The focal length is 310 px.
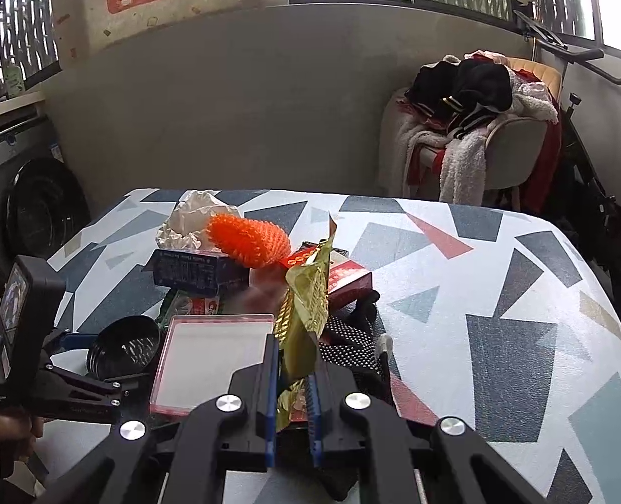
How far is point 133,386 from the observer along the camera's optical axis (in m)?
0.215

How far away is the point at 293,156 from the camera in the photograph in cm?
120.1

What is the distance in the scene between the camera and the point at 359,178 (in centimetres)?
130.7

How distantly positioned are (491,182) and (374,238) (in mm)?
605

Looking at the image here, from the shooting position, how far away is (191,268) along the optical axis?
0.946ft

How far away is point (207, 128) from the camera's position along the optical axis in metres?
1.064

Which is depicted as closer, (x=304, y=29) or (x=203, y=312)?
(x=203, y=312)

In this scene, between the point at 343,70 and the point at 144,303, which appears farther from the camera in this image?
the point at 343,70

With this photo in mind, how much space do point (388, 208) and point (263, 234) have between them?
26.3 cm

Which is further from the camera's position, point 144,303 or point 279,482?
point 144,303

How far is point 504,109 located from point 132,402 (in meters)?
1.002

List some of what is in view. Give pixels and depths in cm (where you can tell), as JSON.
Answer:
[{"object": "table", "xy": [513, 328], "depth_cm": 26.2}, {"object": "washing machine", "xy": [20, 203]}, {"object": "crumpled gold foil wrapper", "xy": [307, 308]}]

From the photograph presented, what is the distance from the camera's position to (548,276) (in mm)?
318

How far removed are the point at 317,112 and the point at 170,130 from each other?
1.870 ft

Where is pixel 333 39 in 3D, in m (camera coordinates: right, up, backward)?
(0.101, 0.802, -0.953)

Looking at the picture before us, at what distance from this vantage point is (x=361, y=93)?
1.092 meters

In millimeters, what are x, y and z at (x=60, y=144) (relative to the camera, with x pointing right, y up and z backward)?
(-1028, 472, -908)

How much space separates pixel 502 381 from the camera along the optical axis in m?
0.216
